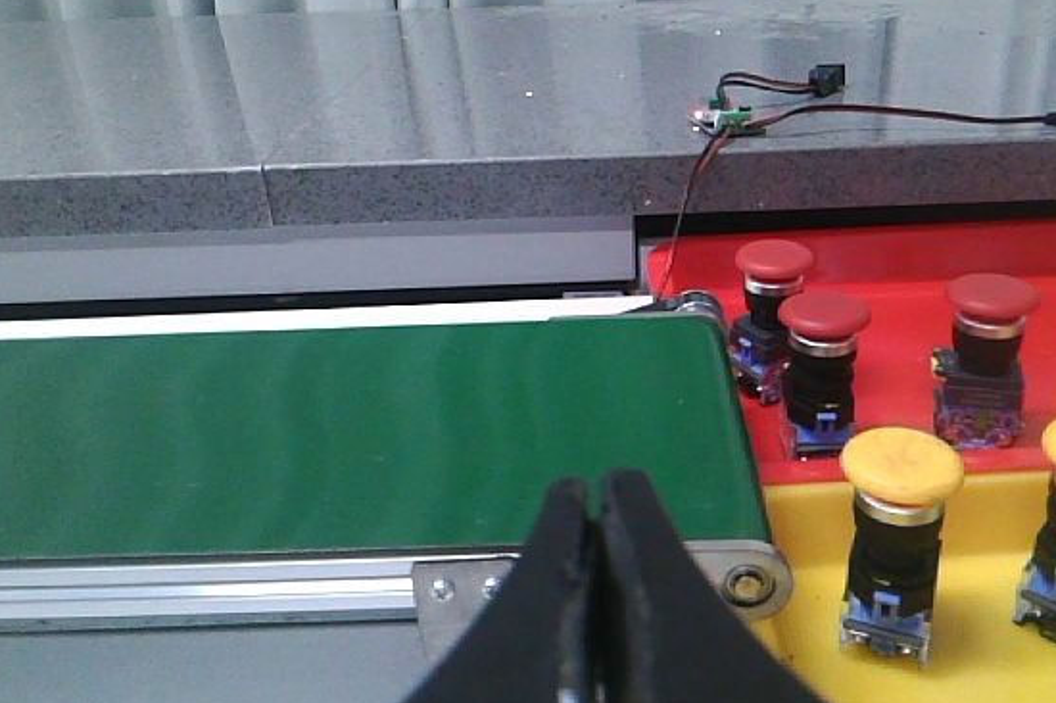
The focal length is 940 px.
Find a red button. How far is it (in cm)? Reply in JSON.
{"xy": [815, 314], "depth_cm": 40.1}
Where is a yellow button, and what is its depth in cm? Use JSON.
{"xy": [895, 465], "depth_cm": 30.5}
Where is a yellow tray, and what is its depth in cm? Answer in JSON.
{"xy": [999, 688], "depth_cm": 31.7}
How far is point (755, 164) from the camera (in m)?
0.560
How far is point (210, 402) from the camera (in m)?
0.375
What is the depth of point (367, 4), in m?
1.128
